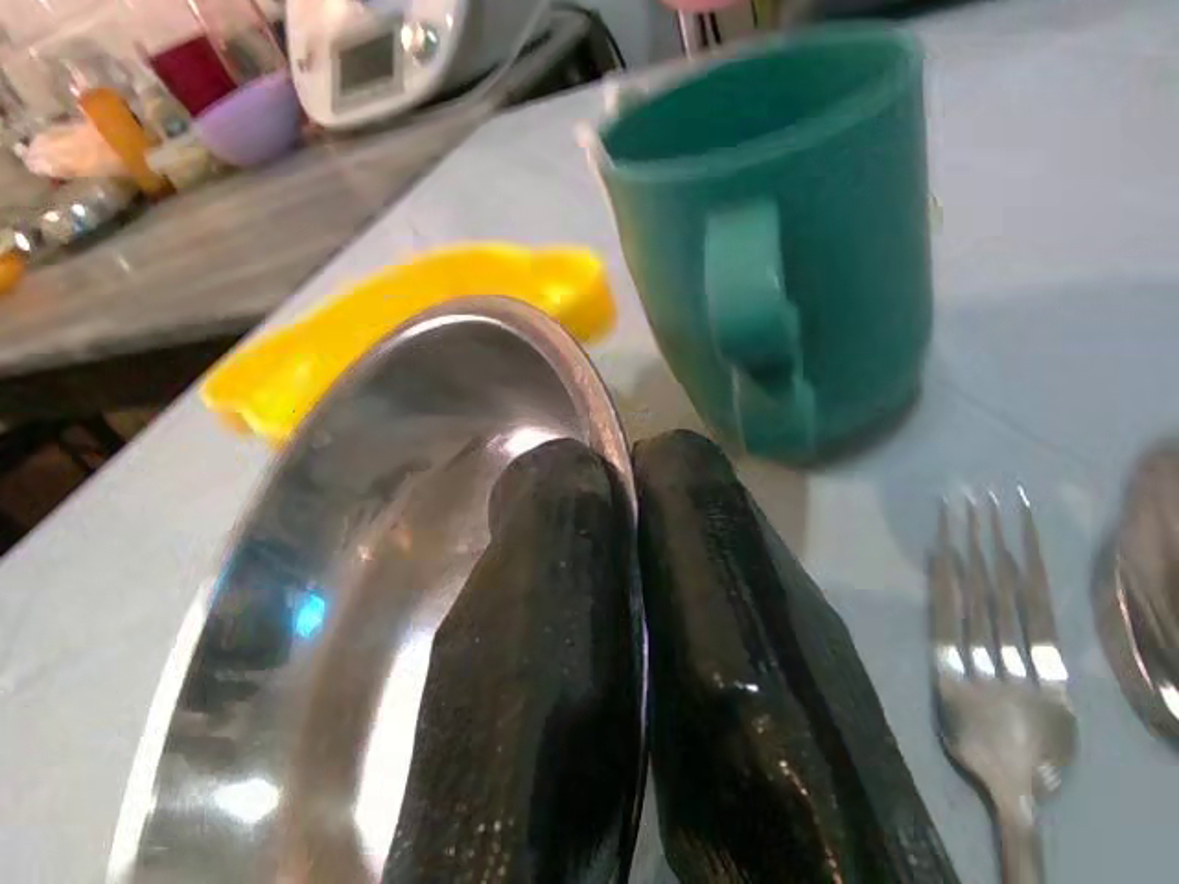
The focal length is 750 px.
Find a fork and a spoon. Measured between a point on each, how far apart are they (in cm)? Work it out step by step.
Fork: at (1004, 684), depth ≈ 13.8 cm
Spoon: at (1146, 610), depth ≈ 14.0 cm
Offset across the image ≈ 3.0 cm
Depth offset = 14.0 - 13.8 = 0.2 cm
Straight-line distance = √(offset across the image² + depth offset²) = √(3.0² + 0.2²) = 3.0 cm
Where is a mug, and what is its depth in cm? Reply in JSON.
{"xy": [793, 242], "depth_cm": 14.6}
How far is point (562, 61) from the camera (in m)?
0.861
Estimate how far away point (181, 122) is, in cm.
115.7
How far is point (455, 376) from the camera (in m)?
0.167
